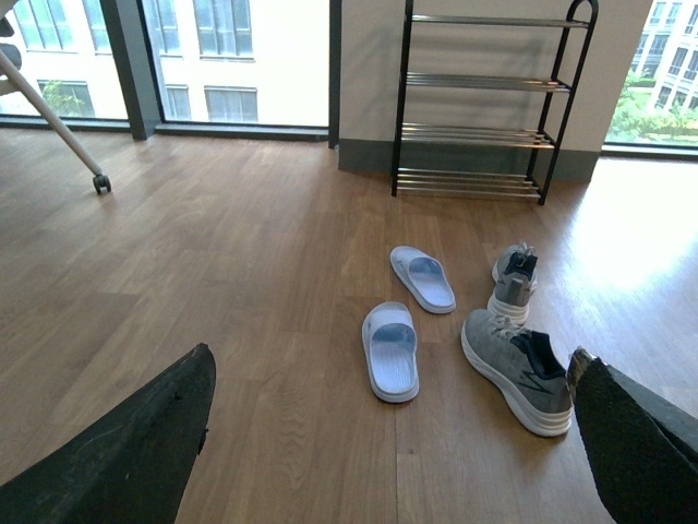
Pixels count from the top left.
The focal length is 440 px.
Estimate depth: the point at (464, 202).
A. 86.9 centimeters
B. 222.2 centimeters
C. 355.4 centimeters
D. 138.9 centimeters
D
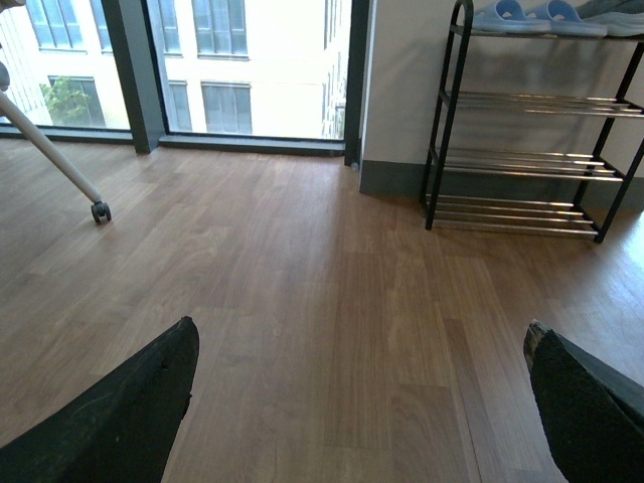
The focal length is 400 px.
Estimate depth: the point at (310, 213).
A. 193.7 centimeters
B. 121.3 centimeters
C. 309.4 centimeters
D. 494.1 centimeters
B
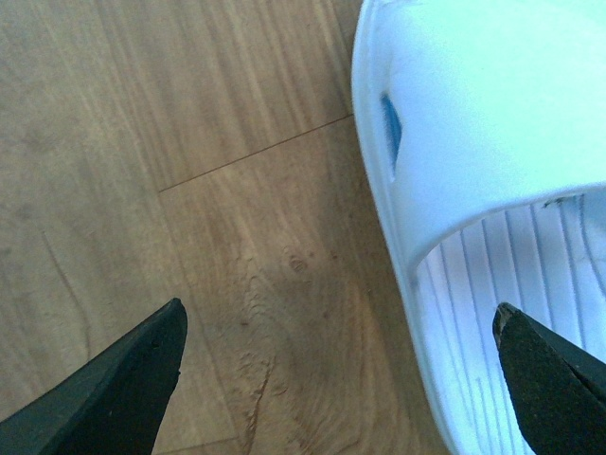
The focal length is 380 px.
Estimate depth: the point at (383, 126).
A. 4.3 centimeters
B. 21.4 centimeters
C. 12.6 centimeters
D. 7.4 centimeters
C
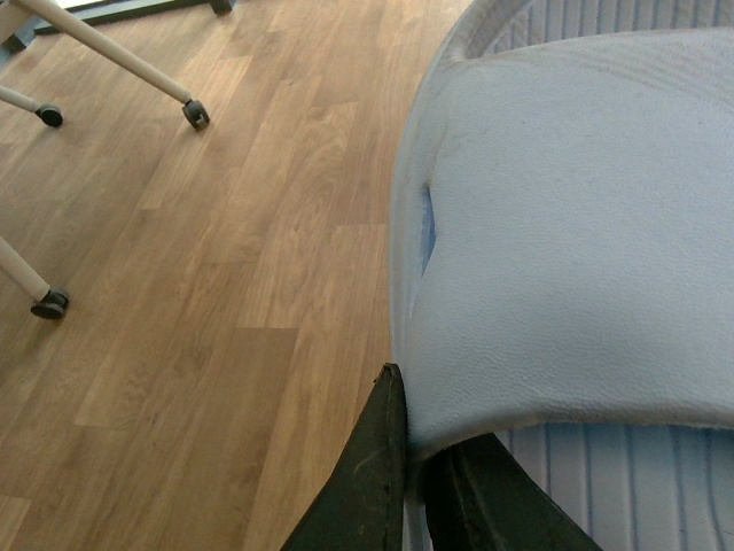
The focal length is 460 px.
Estimate depth: the point at (68, 301).
A. 31.1 centimeters
B. 135.7 centimeters
C. 83.0 centimeters
D. 50.8 centimeters
C
